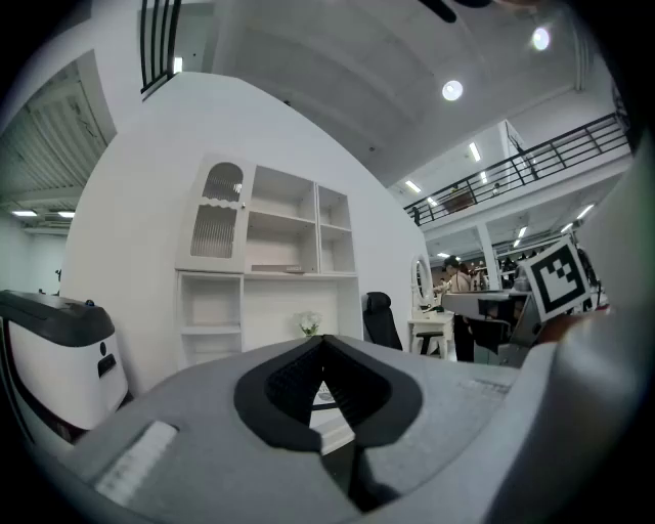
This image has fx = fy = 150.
is pixel column 377, row 255 closer than 4 feet to the camera
Write 1 for yes and 0 for no.
Answer:
0
checking depth order, pixel column 378, row 202 or pixel column 411, row 238 nearer the camera? Tell me briefly.
Answer:
Pixel column 378, row 202, I think.
in the picture how much farther away pixel column 317, row 220 is than pixel column 249, row 203
Tell me briefly.
Answer:
Just about 0.7 feet.
Pixel column 335, row 149 is it farther from camera than pixel column 222, row 289? Write 1 for yes and 0 for no.
Answer:
1
